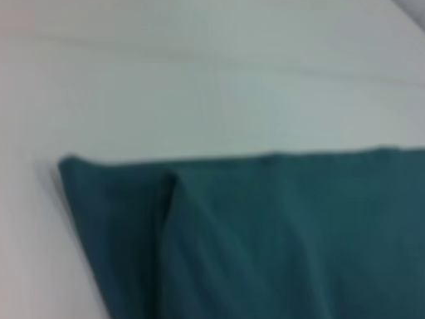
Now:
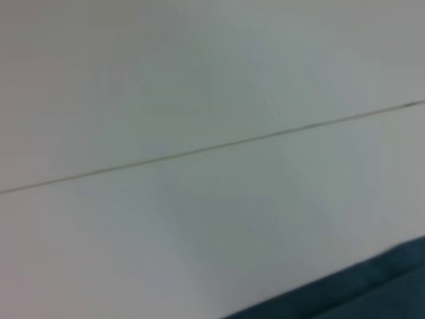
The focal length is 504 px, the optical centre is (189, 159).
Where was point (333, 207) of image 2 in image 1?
[235, 115]
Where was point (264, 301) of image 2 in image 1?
[179, 156]
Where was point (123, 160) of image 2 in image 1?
[83, 38]
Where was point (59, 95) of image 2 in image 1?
out of view
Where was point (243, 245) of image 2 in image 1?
[169, 120]
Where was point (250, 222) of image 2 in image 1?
[176, 108]
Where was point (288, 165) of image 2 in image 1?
[209, 80]
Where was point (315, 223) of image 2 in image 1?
[222, 121]
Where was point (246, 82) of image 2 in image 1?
[186, 14]
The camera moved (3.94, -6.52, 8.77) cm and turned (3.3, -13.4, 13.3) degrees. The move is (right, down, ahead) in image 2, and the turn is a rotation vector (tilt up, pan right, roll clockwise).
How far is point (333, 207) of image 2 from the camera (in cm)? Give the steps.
Match in image 1: (235, 115)
Lens distortion: small
Corrected for the turn = (235, 115) rotated by (-3.3, 13.4, -13.3) degrees = (348, 119)
Shift in y = 119 - 207 = -88 px
Pixels from centre = 119 - 159 = -40 px
Depth = (focal length * move down - pixels from centre * move ahead) / shift = (504 * (-6.52) - (-40) * 8.77) / (-88) = (-3286.08 - (-350.8)) / (-88) = -2935.28 / (-88) = 33.4 cm
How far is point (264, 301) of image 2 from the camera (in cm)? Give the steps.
Match in image 1: (179, 156)
Lens distortion: small
Corrected for the turn = (179, 156) rotated by (-3.3, 13.4, -13.3) degrees = (301, 174)
Shift in y = 174 - 301 = -127 px
Pixels from centre = 174 - 159 = 15 px
Depth = (focal length * move down - pixels from centre * move ahead) / shift = (504 * (-6.52) - 15 * 8.77) / (-127) = (-3286.08 - 131.55) / (-127) = -3417.63 / (-127) = 26.9 cm
